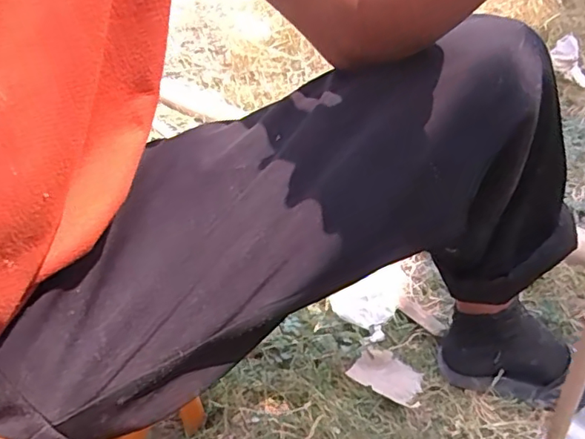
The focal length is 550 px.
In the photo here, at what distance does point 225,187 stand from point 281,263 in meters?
0.06

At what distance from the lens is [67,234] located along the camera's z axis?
0.31 m

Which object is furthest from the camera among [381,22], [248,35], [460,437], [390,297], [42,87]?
[248,35]

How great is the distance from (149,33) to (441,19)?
18.4 cm

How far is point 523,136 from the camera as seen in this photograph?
1.231ft

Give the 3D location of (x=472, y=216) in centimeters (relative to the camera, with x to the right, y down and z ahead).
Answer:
(13.5, -0.2, 40.9)

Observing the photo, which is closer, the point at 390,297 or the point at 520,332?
the point at 520,332

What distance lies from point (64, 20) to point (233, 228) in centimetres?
16.3

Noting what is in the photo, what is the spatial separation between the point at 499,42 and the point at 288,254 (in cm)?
20.2

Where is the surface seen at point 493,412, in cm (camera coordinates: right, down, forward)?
(25.3, 24.4, 69.1)

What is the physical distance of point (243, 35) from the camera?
1.26 m

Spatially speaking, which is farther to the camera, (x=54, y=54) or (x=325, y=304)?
(x=325, y=304)

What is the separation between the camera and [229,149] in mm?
384

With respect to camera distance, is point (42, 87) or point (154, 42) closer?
point (42, 87)

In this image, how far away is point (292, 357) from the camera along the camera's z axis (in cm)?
70.8

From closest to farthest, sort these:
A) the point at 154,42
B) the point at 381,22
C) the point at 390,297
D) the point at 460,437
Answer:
1. the point at 154,42
2. the point at 381,22
3. the point at 460,437
4. the point at 390,297

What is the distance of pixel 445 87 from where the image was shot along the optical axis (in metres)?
0.36

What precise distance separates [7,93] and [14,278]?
0.305 feet

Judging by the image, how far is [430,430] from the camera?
676mm

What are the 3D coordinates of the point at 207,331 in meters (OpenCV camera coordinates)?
(-0.054, 0.071, 0.347)

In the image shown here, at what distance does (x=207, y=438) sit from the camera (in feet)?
2.05

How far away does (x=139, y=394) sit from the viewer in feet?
1.14

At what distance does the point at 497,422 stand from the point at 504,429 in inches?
0.49
